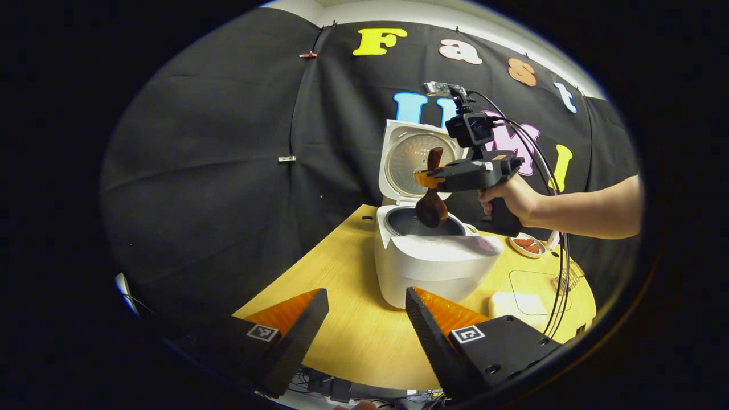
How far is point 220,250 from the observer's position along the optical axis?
0.572 meters

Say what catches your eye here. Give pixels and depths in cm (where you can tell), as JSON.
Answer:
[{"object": "clear flat container", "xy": [532, 284]}, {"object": "pale wooden desk", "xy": [342, 274], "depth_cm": 43.0}]

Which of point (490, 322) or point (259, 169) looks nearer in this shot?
point (490, 322)

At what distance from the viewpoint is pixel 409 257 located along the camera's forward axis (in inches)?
10.12

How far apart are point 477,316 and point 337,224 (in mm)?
988

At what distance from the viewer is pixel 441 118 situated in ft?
2.279

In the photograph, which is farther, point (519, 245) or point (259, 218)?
point (259, 218)

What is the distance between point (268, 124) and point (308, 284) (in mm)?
755

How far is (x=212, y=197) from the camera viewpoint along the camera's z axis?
511 mm

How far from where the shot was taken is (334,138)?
33.28 inches

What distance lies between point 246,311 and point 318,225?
77.6cm

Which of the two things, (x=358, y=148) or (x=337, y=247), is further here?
(x=358, y=148)

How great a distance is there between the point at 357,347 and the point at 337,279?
0.656 feet

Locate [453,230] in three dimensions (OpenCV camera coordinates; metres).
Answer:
(0.233, 0.064, 0.443)

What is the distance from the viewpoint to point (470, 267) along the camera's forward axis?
258 mm

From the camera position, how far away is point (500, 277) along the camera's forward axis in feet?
1.368

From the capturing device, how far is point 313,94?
0.747 m

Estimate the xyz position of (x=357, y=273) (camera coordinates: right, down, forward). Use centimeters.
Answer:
(-1.9, 18.4, 44.0)
